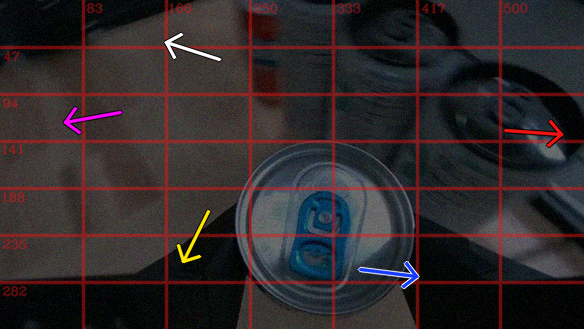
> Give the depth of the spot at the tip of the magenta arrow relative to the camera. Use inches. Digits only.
14.1
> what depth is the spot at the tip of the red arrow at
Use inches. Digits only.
4.3
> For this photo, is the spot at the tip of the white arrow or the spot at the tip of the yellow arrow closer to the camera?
spot at the tip of the yellow arrow
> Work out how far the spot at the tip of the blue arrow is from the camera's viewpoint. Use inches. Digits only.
3.3
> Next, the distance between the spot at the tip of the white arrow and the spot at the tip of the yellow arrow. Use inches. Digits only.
18.1
